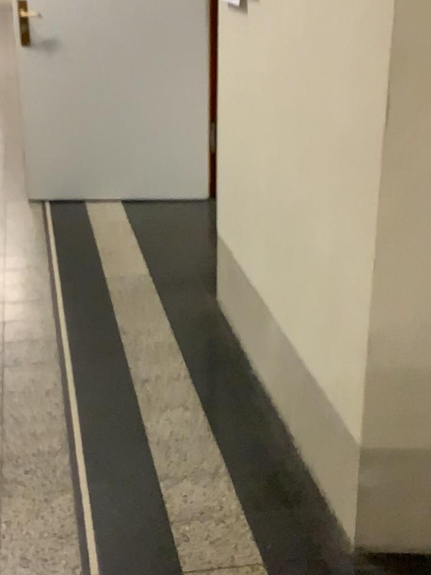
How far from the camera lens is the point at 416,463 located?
88.8 inches

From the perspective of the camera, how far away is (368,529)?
2327 millimetres

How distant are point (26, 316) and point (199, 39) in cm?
192

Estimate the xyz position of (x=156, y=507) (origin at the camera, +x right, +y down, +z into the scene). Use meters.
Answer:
(-0.16, 0.60, 2.50)

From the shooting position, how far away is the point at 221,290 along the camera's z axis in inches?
146

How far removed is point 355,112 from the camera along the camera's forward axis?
2.09 meters

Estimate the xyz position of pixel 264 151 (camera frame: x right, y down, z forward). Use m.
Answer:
(0.15, -0.42, 2.89)

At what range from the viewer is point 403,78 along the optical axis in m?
1.95

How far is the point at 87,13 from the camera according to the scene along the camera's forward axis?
190 inches

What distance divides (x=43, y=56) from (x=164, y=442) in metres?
2.79

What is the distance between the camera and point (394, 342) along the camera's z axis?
7.06 ft

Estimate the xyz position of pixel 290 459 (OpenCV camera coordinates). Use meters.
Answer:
(0.22, 0.50, 2.73)

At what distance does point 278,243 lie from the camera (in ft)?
9.22

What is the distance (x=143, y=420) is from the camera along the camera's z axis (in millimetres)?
2918
